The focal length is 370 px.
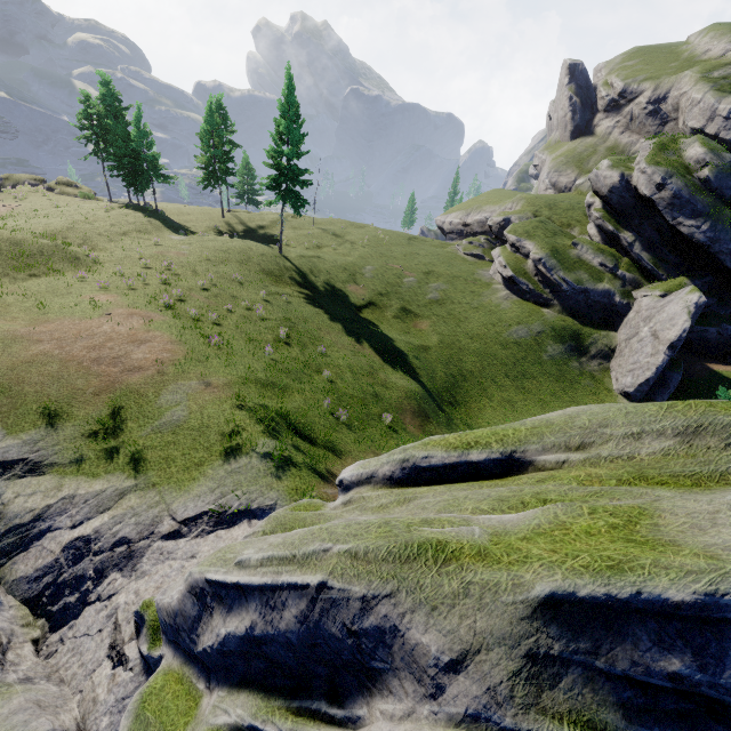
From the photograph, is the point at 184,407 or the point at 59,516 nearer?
the point at 59,516

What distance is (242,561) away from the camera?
15.7 feet

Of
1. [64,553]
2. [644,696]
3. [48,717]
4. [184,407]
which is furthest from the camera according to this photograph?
[184,407]

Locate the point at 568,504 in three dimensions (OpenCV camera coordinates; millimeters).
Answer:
(1786, 1223, 3221)

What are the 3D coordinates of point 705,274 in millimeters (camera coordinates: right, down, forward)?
(29518, -7888, 31750)

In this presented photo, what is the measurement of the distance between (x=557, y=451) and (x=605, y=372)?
3351cm

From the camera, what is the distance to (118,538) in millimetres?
10438

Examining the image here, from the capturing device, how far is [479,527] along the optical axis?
3.54 metres

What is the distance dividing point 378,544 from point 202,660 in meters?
4.41

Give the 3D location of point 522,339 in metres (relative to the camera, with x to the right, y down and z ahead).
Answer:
(14.27, -2.34, 33.22)

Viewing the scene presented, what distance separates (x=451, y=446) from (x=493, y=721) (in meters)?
2.87

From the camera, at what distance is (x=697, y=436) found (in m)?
3.64

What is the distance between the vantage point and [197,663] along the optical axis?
5832 millimetres

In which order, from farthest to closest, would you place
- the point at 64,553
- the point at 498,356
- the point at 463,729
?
1. the point at 498,356
2. the point at 64,553
3. the point at 463,729

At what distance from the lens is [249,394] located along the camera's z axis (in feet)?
51.3

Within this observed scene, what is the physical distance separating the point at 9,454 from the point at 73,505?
347 cm

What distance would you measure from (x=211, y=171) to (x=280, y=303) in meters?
27.3

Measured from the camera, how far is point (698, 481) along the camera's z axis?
3375 mm

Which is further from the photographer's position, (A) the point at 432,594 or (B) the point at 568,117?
(B) the point at 568,117

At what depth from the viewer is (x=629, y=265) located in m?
34.7

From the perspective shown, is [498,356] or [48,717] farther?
[498,356]

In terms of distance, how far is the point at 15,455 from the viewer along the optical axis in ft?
40.8

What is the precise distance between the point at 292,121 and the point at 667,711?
1508 inches
